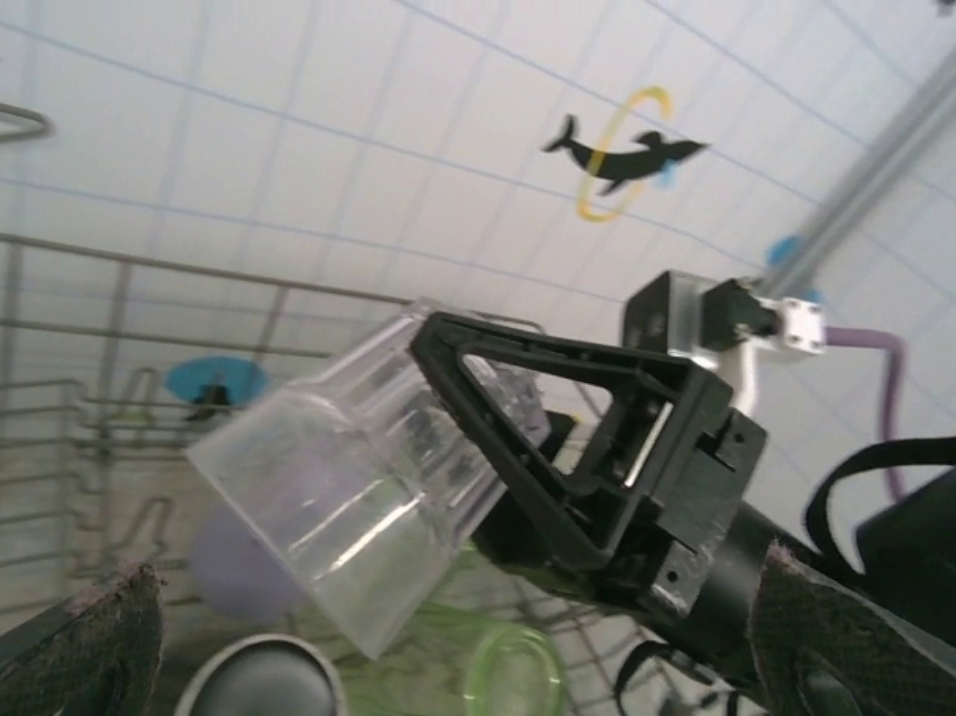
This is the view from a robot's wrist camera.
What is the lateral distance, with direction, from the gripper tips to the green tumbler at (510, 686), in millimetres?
28mm to the right

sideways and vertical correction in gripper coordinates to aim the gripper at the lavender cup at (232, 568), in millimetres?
129mm to the left and 188mm down

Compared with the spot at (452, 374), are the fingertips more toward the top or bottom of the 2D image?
bottom

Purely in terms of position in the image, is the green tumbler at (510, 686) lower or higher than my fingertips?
lower

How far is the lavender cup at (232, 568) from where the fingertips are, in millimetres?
approximately 302mm

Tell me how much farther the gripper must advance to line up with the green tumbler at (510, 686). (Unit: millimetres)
approximately 132mm

